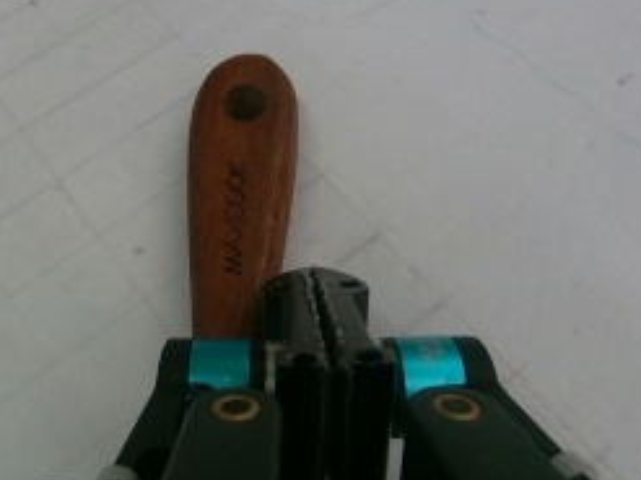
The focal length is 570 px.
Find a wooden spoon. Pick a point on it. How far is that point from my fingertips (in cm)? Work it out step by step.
Where the fingertips would meet: pixel (295, 341), depth ≈ 11.2 cm
Wooden spoon: pixel (240, 182), depth ≈ 11.6 cm
Ahead = object depth - fingertip depth = 11.6 - 11.2 = 0.4 cm
Right of the fingertips ≈ -1.1 cm
Down from the fingertips ≈ -3.2 cm
Total distance = √(ahead² + right² + down²) = √(0.4² + (-1.1)² + (-3.2)²) = 3.4 cm
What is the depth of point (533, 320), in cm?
10.6
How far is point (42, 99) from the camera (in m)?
0.140
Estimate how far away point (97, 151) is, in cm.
13.2
